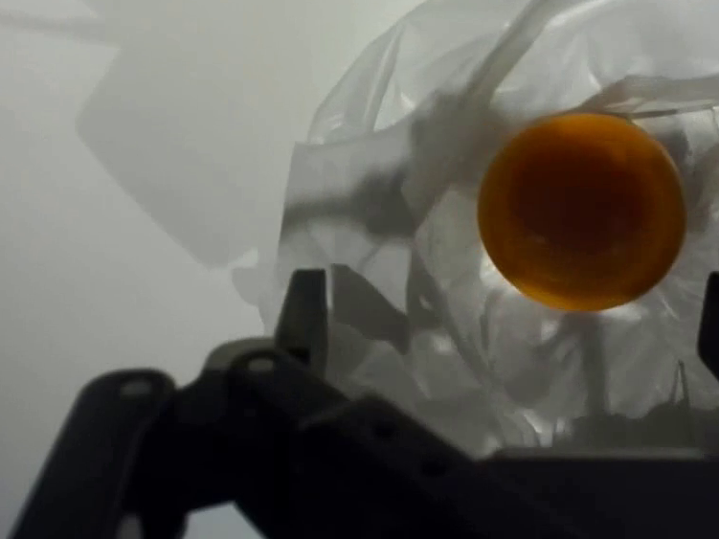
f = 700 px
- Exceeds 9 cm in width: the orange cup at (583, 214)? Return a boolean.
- false
